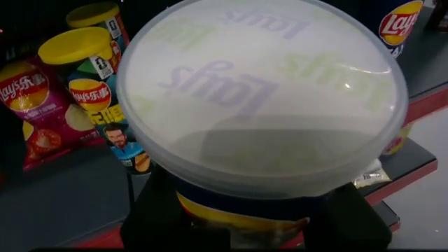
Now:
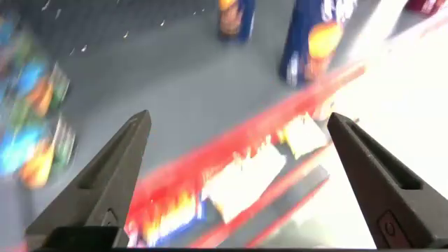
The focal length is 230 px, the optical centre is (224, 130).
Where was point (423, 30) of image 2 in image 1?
out of view
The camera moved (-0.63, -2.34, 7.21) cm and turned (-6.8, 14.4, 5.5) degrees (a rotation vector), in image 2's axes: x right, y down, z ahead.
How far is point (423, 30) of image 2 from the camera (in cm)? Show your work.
Same point in image 1: out of view, so can't triangulate
Estimated depth ≈ 48.9 cm
